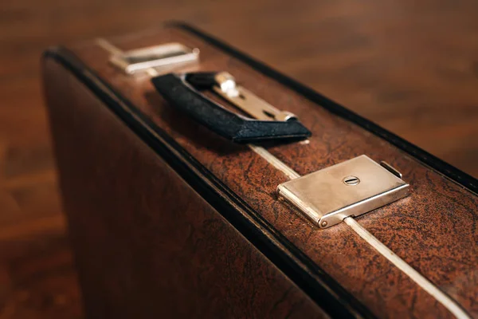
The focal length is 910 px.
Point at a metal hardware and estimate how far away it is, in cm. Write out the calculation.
Pixel: (344, 190)
Endpoints: (282, 196), (405, 182)
Apparent span = √((405 - 282)² + (196 - 182)²) = 124 px
True span ≈ 5.5 cm
Depth = focal length × true span / apparent span = 910 × 5.5 / 124 = 40.4 cm
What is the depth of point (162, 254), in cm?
46.9
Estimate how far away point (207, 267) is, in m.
0.429
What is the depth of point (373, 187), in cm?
40.8
